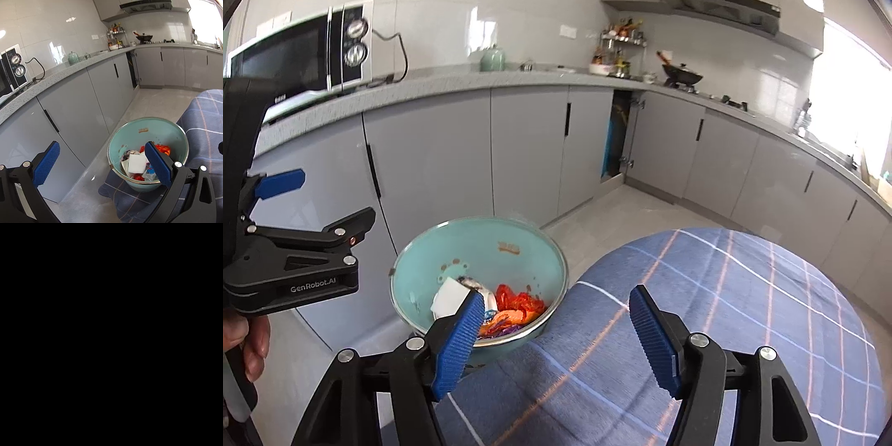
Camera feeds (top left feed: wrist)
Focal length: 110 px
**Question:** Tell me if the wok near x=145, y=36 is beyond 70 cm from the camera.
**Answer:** yes

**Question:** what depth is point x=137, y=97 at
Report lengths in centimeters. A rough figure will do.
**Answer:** 167 cm

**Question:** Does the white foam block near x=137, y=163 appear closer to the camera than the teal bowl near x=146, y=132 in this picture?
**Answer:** yes

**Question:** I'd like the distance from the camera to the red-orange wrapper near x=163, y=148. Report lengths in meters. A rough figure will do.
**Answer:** 0.30 m

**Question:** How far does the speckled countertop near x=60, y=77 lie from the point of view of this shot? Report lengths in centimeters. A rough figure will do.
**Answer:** 47 cm

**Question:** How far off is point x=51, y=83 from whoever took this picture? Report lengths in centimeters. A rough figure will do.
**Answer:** 43 cm

